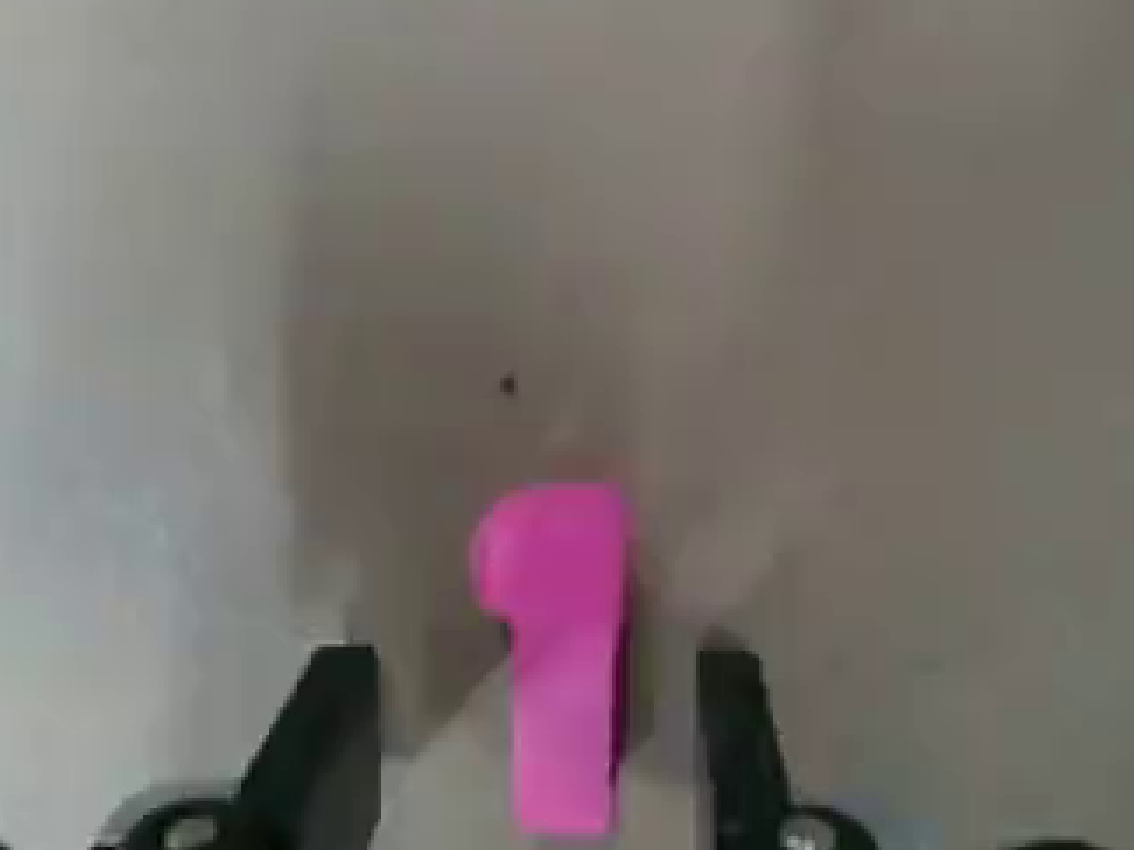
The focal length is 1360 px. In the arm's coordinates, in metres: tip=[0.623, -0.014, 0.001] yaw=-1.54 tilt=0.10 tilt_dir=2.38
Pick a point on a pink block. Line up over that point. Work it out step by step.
Pink block: at (554, 540)
Where the gripper would land: (539, 718)
Error right in the picture ≈ 0.003 m
Error up in the picture ≈ 0.024 m
Picture right, in the arm's axes = (cos(yaw), sin(yaw)) = (cos(-1.54), sin(-1.54)) = (0.031, -1.000)
Picture up, in the arm's axes = (-sin(yaw), cos(yaw)) = (1.000, 0.031)
Move = error right × picture right + error up × picture up = 0.003 × (0.031, -1.000) + 0.024 × (1.000, 0.031) = (0.024, -0.002) m
Goal = tip + move = (0.623, -0.014) + (0.024, -0.002) = (0.647, -0.016) m
Length of the move = √(0.024² + (-0.002)²) = 0.024 m
Lined up before moving (within 0.02 m)? 0.024 ≥ 0.02, so no
